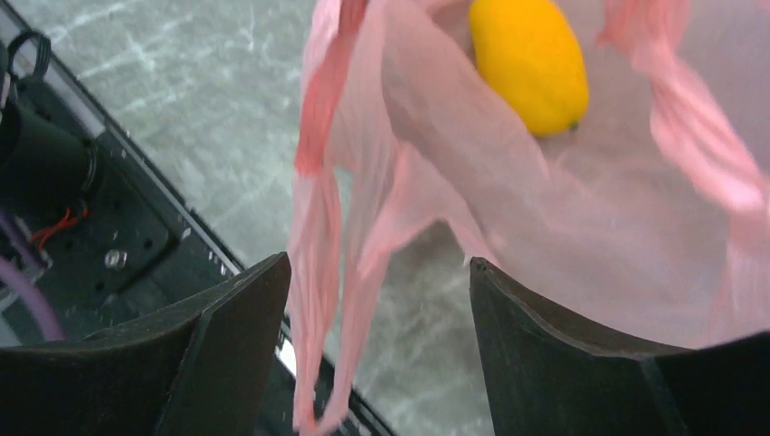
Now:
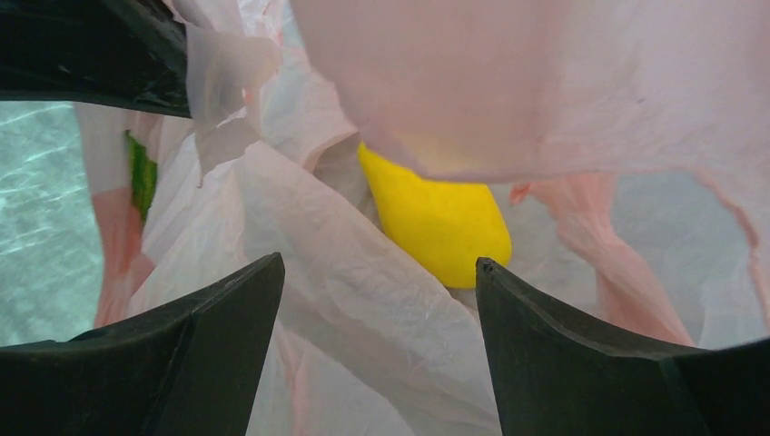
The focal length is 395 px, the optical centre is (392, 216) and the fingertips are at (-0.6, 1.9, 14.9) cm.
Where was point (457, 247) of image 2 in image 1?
[540, 93]
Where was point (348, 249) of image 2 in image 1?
[449, 84]
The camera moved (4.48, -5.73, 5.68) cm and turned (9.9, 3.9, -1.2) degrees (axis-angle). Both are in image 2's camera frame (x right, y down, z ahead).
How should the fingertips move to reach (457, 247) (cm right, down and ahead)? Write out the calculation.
Same point in image 1: (540, 93)
Lens distortion: small
Corrected for the turn = (540, 93) rotated by (-9.9, -3.9, 1.2) degrees = (507, 169)
Parallax in y = 169 - 247 = -78 px
Pixels from centre = 169 - 216 = -47 px
Depth = (focal length * move down - pixels from centre * move ahead) / parallax = (395 * (-5.73) - (-47) * 5.68) / (-78) = (-2263.35 - (-266.96)) / (-78) = -1996.39 / (-78) = 25.6 cm
Right of the camera = (x - centre x) * depth / focal length = (457 - 392) * 25.6 / 395 = 4.2 cm
Down from the camera = (y - centre y) * depth / focal length = (247 - 216) * 25.6 / 395 = 2.0 cm
From the fingertips = (right, down, depth) - fingertips = (4.2, 2.0, 25.6) - (-0.6, 1.9, 14.9) = (4.8, 0.1, 10.7) cm
Would the fingertips close on that exact spot? no
